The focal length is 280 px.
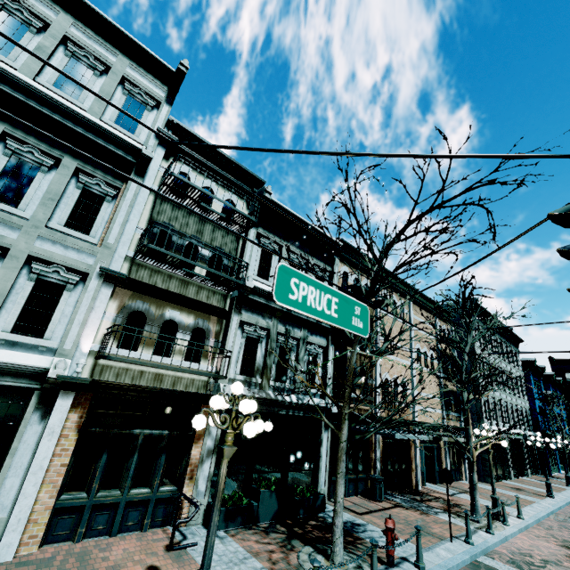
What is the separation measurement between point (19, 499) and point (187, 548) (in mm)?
3738

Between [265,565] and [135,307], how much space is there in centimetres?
722

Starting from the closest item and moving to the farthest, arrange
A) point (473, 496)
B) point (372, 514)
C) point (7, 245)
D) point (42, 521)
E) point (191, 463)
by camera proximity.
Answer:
point (42, 521), point (7, 245), point (191, 463), point (372, 514), point (473, 496)

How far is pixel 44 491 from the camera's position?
20.2ft

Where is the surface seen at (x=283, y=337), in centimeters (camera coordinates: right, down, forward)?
(-5, 212, 1142)

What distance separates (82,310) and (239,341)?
188 inches

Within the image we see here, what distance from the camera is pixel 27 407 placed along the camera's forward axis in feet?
20.8

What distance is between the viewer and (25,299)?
6.79m

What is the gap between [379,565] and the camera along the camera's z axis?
721 centimetres

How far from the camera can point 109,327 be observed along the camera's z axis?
7332mm

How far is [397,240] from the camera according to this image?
8.06 m

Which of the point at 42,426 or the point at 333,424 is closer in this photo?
the point at 42,426

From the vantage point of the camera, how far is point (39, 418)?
6457 mm

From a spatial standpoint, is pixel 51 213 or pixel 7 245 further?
pixel 51 213

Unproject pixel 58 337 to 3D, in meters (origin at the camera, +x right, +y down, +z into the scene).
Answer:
(-5.62, 1.31, 7.07)

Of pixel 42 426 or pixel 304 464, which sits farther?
pixel 304 464

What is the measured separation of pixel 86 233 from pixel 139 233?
1.36m

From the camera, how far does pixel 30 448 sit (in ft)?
20.5

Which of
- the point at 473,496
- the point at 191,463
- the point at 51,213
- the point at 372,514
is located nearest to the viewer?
the point at 51,213

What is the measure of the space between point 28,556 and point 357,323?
8.12 m

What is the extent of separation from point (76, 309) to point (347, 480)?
41.2 ft

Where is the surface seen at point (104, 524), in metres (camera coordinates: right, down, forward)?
(-4.32, 5.72, 6.82)

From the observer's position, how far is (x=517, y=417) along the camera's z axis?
89.8 ft
